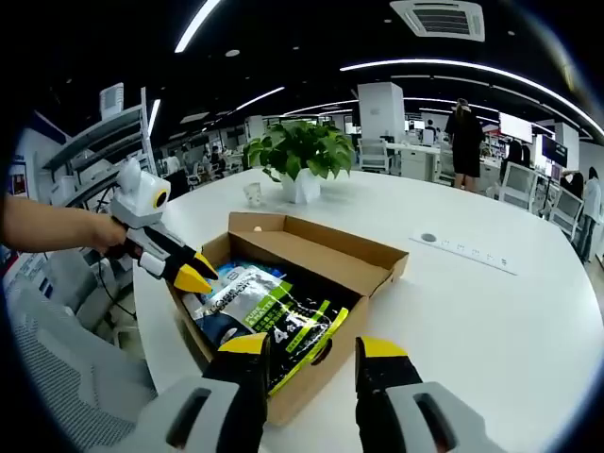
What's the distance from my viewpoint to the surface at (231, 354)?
3.2 in
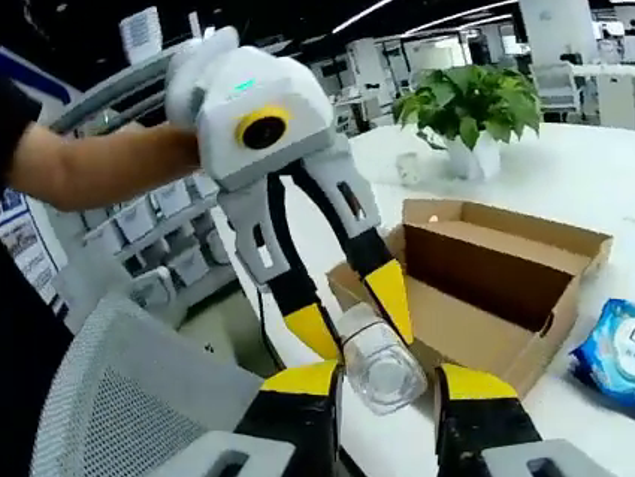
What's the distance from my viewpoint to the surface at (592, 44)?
117.1 in
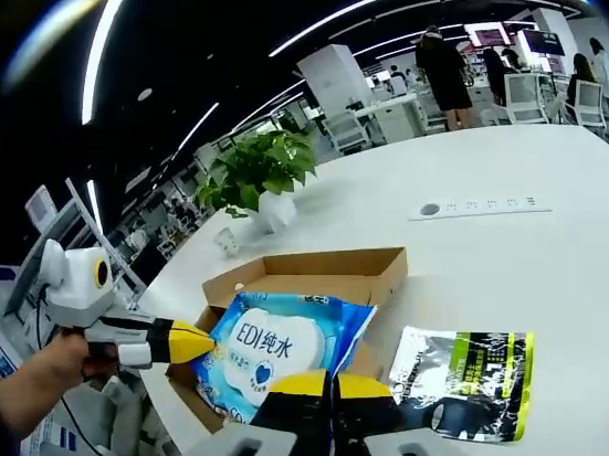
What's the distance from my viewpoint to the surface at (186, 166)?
231.5 in
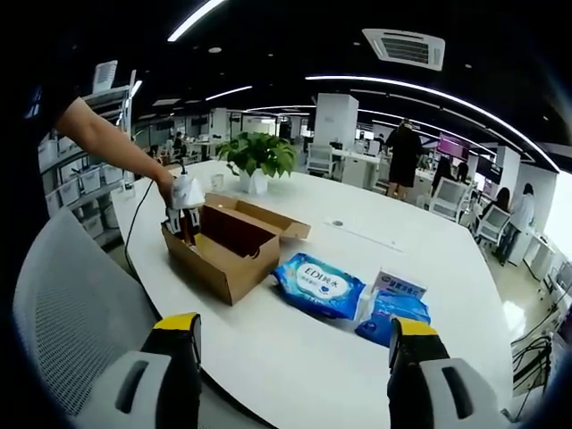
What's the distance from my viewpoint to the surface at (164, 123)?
173.1 in
